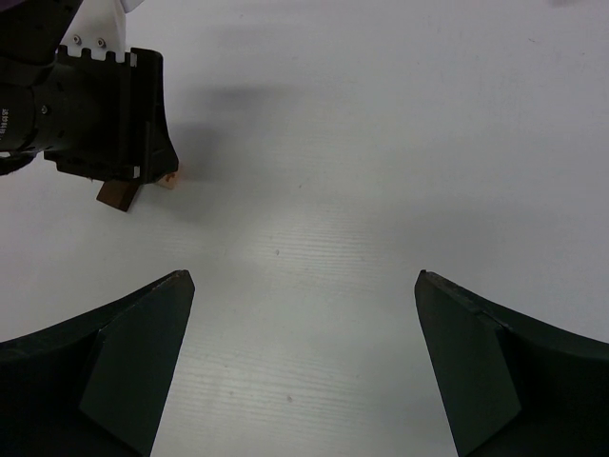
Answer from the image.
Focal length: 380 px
1. How far into the scene is the point at (x=546, y=174), counting from the camera?
~33.4 centimeters
2. Tell me the distance from the camera to the point at (x=170, y=70).
~41.6 centimeters
3. Between the point at (x=407, y=302) and the point at (x=33, y=29), which is further from where the shot was taken?
the point at (x=407, y=302)
4. Range to the point at (x=458, y=255)?
~33.2 centimeters
5. How far do you reckon the point at (x=103, y=268) is from the point at (x=407, y=302)?
~30.3 centimeters
6. What is the depth value of the point at (x=375, y=233)?
~34.7 centimeters
